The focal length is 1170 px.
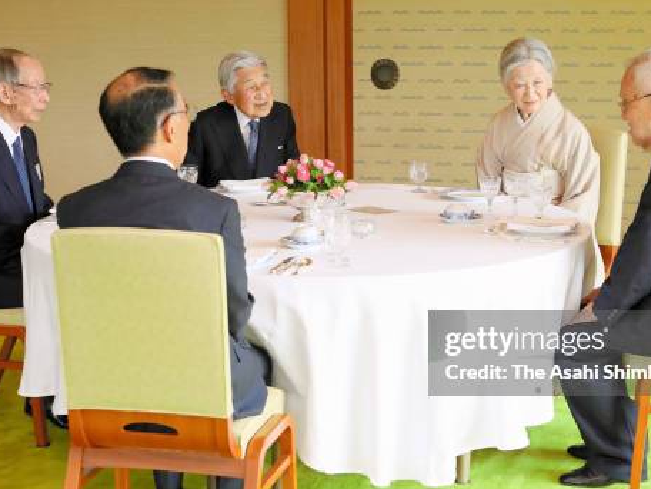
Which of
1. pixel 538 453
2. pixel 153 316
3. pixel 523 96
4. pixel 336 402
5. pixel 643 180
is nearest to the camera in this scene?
pixel 153 316

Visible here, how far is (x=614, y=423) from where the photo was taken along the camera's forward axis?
365 cm

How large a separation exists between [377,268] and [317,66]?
356 cm

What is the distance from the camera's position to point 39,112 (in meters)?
4.43

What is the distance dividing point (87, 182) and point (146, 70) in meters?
4.27

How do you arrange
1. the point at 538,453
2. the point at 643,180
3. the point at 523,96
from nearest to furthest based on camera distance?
the point at 538,453, the point at 523,96, the point at 643,180

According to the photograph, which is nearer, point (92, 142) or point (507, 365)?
point (507, 365)

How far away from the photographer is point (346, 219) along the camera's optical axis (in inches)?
137

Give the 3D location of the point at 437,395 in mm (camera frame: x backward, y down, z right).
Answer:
(-3228, 417, 310)

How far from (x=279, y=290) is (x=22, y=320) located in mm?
1309

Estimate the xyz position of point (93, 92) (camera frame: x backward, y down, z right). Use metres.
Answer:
(-6.98, -0.90, -1.38)

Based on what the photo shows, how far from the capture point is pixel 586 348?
3564mm

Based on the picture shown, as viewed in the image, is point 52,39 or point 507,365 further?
point 52,39

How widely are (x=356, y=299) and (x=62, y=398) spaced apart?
1037 millimetres

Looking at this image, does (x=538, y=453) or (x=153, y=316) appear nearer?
(x=153, y=316)

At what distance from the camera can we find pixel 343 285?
3145 mm

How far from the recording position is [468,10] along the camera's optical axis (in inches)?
257

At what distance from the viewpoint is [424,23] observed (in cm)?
661

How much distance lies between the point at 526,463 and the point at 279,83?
3.43 m

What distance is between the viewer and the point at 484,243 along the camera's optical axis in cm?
359

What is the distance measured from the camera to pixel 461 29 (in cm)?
656

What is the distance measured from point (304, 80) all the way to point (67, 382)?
13.4 feet

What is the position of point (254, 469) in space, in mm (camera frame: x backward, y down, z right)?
(-2801, 538, -169)
